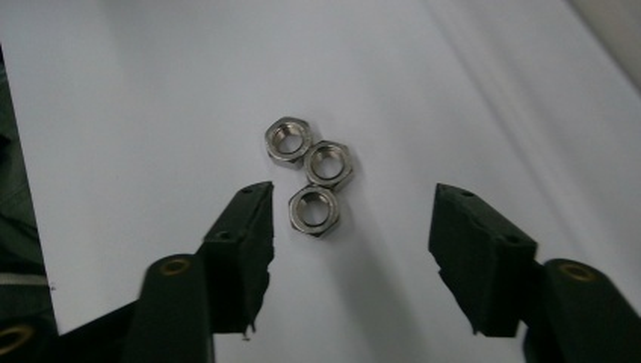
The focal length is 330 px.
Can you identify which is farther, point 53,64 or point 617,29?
point 53,64

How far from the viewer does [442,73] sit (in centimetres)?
16.4

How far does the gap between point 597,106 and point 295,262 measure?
0.156 metres

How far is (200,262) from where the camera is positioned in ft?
0.222

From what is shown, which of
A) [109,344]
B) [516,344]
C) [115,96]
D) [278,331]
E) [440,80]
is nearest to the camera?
[109,344]

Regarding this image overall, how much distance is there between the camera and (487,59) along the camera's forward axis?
0.163 meters

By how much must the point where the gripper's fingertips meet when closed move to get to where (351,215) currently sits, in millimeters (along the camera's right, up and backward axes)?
(6, -9, -39)

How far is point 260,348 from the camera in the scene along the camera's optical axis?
141mm

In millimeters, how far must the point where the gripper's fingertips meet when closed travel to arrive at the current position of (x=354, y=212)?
41

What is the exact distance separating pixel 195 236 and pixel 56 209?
0.080m

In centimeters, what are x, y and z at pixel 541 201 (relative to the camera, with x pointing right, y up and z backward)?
(9.7, -0.9, -14.3)

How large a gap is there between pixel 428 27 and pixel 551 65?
0.062 metres

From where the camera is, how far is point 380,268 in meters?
0.144

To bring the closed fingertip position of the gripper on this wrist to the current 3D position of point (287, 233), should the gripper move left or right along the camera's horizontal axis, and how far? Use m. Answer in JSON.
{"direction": "left", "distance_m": 0.024}

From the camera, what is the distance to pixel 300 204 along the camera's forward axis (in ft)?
0.492

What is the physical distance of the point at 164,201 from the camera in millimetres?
165

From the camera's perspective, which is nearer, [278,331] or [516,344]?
[516,344]

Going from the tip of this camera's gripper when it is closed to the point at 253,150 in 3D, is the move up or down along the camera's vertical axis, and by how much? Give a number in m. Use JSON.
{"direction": "up", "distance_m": 0.022}

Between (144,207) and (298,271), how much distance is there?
8.5 centimetres

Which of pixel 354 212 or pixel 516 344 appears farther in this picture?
pixel 354 212

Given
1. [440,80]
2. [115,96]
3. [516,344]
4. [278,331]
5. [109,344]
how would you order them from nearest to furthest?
1. [109,344]
2. [516,344]
3. [278,331]
4. [440,80]
5. [115,96]

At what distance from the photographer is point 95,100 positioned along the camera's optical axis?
18.6 centimetres

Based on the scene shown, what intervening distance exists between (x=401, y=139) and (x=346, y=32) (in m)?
0.068

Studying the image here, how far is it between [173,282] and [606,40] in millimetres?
211

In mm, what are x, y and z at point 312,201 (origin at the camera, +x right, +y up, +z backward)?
(-4, -10, -155)

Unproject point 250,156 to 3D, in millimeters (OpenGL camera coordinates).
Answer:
(-35, 12, -165)

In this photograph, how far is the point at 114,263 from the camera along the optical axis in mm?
159
